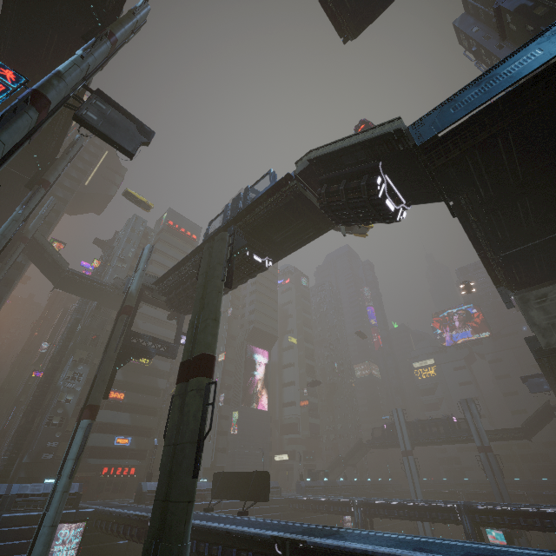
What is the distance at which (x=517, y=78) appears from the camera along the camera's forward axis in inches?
380

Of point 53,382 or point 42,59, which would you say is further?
point 53,382

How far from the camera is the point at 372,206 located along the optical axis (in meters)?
14.5

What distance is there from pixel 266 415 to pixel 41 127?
65090 mm

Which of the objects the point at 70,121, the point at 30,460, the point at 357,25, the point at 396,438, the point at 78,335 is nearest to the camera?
the point at 357,25

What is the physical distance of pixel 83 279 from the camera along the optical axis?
41.8 m

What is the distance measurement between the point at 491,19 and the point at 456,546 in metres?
45.5

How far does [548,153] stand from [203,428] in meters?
19.1

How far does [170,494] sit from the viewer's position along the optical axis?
1038 cm

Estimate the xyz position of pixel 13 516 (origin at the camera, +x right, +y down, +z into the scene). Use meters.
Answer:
(-23.54, 21.22, 24.73)

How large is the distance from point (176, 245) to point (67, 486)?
50155 mm

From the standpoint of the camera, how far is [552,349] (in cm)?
2347

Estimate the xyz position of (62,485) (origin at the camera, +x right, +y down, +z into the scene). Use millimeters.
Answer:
(-14682, 14091, 18906)

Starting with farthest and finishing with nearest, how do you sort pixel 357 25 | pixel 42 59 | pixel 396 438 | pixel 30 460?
pixel 396 438
pixel 30 460
pixel 42 59
pixel 357 25

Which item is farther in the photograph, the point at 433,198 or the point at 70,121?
the point at 70,121

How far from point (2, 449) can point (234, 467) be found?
132 feet

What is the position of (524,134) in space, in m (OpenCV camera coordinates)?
(10.36, -6.05, 11.70)

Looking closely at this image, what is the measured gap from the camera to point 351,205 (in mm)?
15172

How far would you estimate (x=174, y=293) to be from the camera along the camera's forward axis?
26.1 m

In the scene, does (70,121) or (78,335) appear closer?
(70,121)

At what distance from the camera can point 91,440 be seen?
38.3m

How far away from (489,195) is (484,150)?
297cm

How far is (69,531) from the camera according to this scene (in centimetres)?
2683
